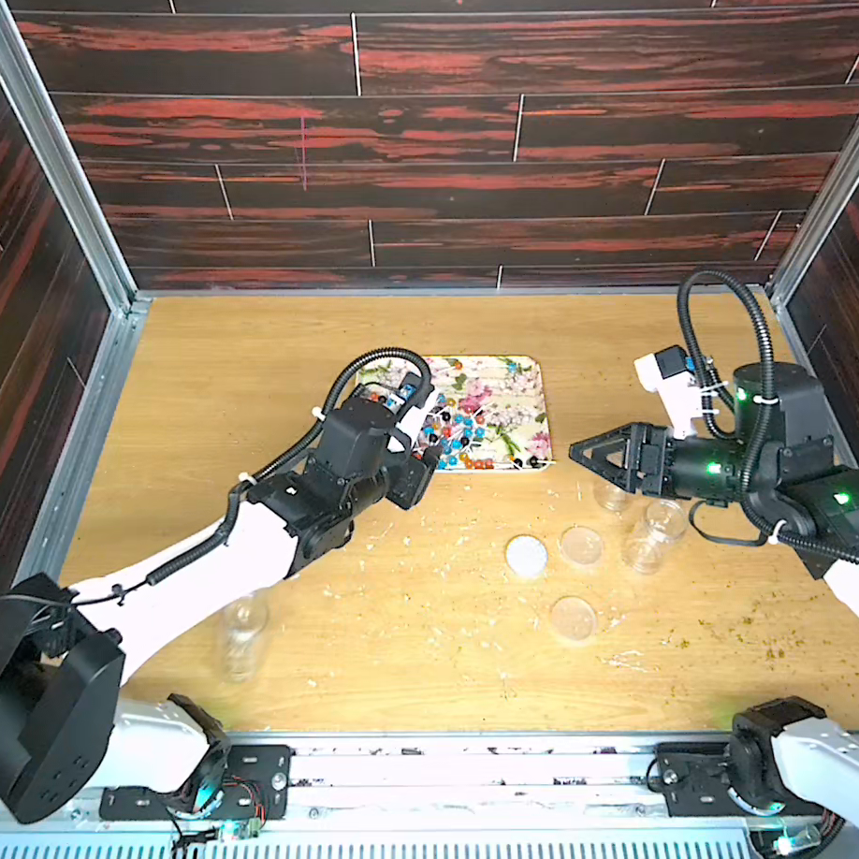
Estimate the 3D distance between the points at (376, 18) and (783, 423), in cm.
66.8
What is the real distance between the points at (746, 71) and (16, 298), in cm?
104.2
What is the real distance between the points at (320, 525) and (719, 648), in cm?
55.7
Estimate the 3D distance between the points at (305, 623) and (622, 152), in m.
0.79
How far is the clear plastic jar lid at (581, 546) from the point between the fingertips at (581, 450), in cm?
26.1
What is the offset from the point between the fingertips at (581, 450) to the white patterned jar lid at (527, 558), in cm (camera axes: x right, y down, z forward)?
-2.8, 16.7, 18.4
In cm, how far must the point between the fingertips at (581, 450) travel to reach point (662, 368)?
12.3
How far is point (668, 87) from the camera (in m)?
0.95
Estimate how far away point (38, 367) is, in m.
1.00
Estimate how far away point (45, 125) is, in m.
0.96
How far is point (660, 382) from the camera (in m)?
0.67
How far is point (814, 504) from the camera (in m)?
0.51
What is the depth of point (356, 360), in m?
0.62
